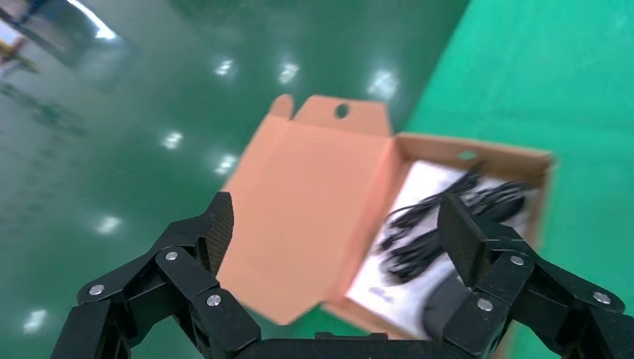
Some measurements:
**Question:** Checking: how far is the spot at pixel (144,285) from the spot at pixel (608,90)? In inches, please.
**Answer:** about 19.1 inches

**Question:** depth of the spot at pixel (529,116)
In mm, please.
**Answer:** about 392 millimetres

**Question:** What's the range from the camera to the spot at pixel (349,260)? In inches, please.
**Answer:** about 15.3 inches

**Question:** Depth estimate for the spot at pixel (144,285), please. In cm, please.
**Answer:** about 10.2 centimetres

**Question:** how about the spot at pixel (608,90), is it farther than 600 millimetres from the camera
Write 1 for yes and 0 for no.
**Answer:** 0

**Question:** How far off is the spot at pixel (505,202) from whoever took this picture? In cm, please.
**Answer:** about 35.3 centimetres

